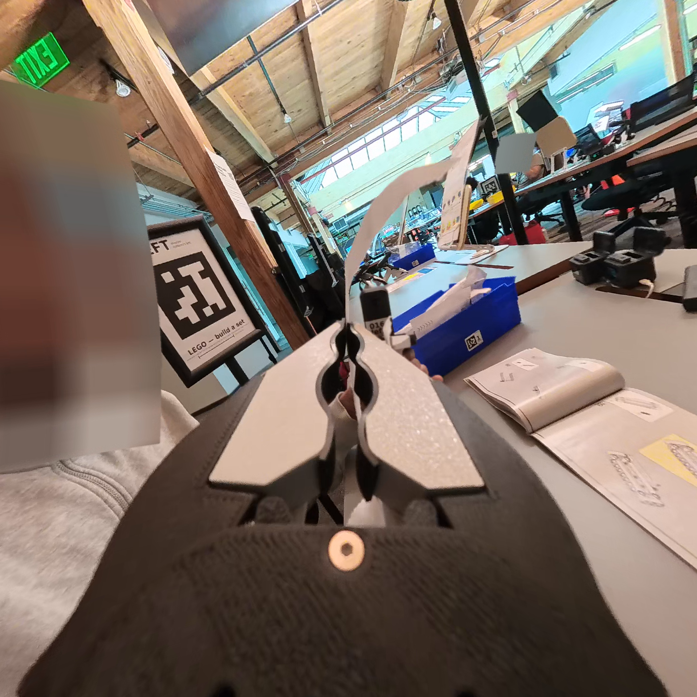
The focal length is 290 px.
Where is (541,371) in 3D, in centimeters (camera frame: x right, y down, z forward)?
(28.4, 3.3, 43.1)

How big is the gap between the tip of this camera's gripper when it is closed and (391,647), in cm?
12.6

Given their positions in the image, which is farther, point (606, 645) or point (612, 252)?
point (612, 252)

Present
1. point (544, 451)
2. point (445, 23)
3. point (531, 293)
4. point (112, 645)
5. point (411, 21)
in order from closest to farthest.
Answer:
point (112, 645), point (544, 451), point (531, 293), point (411, 21), point (445, 23)

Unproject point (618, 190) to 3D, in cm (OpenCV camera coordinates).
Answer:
(213.2, -125.1, 231.3)

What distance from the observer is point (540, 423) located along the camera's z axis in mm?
358

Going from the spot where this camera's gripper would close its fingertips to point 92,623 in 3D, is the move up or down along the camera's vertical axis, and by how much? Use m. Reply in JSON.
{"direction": "down", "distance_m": 0.057}

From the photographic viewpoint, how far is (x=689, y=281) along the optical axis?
1.482 feet

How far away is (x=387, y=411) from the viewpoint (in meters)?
0.083

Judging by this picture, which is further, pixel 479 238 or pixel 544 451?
pixel 479 238

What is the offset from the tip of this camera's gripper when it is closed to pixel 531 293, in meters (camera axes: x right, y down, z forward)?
(0.463, -0.124, 0.588)

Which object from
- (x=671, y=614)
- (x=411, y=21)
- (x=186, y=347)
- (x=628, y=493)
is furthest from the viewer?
(x=411, y=21)

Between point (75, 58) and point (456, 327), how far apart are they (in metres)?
3.941

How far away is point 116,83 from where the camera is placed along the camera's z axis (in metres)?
2.656

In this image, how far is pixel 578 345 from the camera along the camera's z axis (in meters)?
0.477

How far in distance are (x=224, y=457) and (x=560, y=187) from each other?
314.9cm

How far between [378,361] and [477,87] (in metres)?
1.799

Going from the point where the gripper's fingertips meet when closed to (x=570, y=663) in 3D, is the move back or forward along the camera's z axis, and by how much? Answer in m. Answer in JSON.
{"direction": "back", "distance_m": 0.114}

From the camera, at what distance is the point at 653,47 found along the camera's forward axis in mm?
4824

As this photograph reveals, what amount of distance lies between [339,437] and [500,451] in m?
0.395

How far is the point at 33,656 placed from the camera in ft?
0.588

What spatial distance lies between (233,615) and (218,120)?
17.877 ft

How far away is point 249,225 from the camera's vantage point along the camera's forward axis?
1.847 m

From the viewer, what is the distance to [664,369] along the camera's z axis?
359mm

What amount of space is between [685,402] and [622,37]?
8.317 metres

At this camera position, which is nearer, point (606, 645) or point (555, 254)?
point (606, 645)

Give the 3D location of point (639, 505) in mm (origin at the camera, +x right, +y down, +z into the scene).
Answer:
(248, 134, 249)
